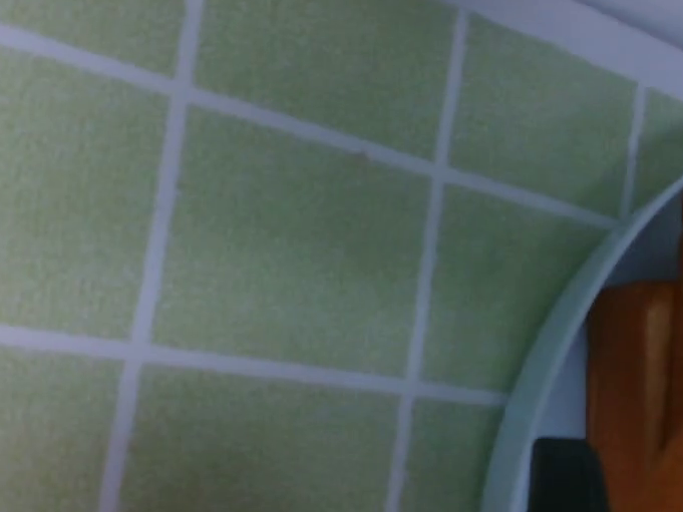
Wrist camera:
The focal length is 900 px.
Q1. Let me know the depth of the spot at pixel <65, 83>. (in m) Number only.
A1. 0.140

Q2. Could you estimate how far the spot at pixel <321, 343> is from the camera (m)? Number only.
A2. 0.156

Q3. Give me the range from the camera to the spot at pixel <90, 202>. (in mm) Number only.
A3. 140

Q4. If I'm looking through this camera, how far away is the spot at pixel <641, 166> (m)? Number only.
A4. 0.196

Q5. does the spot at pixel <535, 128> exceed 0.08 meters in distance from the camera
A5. Yes.

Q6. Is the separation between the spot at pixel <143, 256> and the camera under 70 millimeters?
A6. No.

